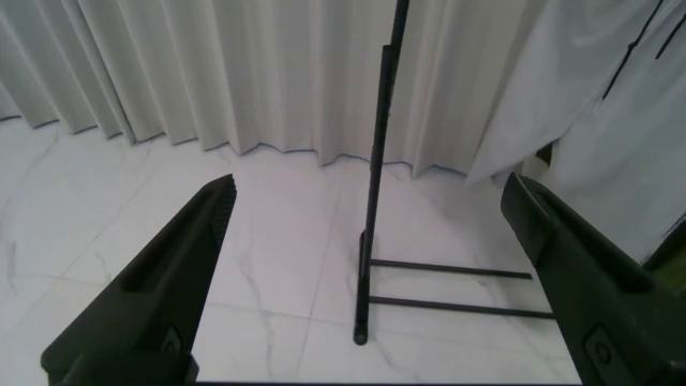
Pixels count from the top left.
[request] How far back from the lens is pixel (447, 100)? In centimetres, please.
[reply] Maybe 138.0 centimetres.
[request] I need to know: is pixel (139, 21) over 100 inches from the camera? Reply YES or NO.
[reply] NO
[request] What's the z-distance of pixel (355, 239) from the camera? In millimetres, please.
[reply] I'd estimate 1295 millimetres.
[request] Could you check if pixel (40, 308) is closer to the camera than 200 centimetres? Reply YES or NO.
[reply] YES
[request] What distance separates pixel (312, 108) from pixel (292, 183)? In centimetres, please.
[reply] That's roughly 33.4 centimetres.
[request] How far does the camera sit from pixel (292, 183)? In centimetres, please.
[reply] The depth is 151.4 centimetres.
